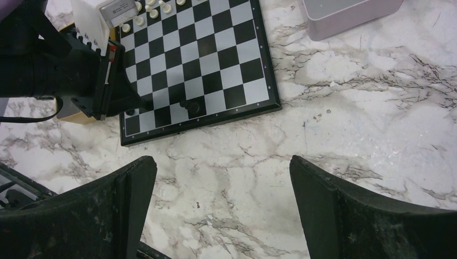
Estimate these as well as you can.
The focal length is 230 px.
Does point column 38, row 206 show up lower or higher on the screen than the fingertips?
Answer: lower
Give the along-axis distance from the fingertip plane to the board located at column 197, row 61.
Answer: ~9.5 in
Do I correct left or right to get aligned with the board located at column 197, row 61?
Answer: left
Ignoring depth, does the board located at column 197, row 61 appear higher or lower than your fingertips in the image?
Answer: higher
